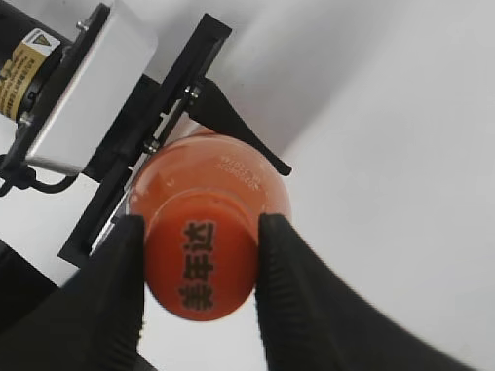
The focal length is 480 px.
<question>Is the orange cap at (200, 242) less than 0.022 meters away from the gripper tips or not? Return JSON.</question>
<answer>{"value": true}</answer>
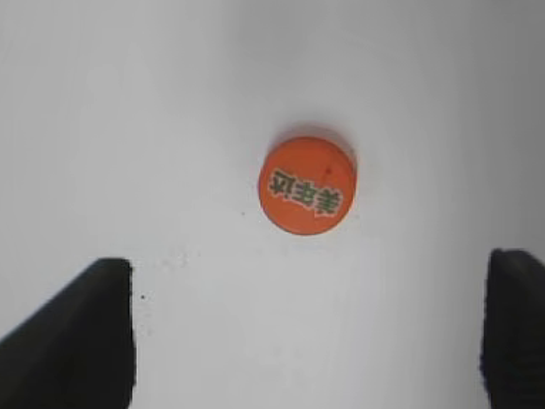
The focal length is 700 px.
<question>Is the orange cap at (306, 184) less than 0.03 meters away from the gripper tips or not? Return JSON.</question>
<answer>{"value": false}</answer>
